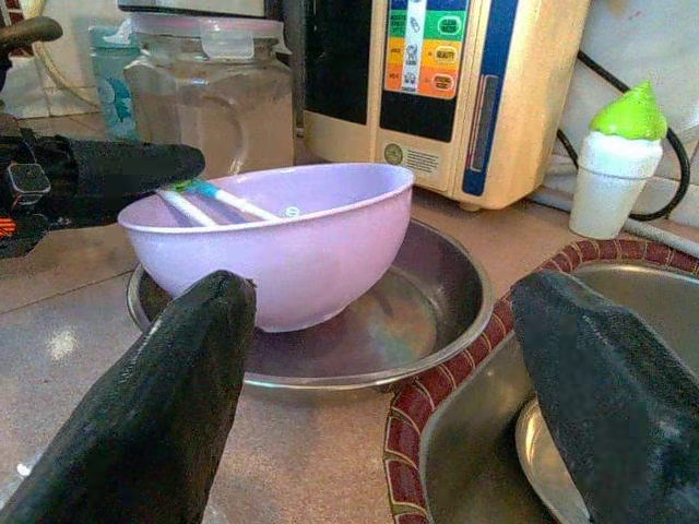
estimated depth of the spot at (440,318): 24.4 cm
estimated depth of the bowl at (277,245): 16.3 cm
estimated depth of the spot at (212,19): 31.6 cm
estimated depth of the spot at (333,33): 38.6 cm
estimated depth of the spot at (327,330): 23.4 cm
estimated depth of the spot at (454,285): 24.7 cm
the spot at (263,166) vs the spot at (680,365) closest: The spot at (680,365)
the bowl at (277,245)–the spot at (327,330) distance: 8.5 cm
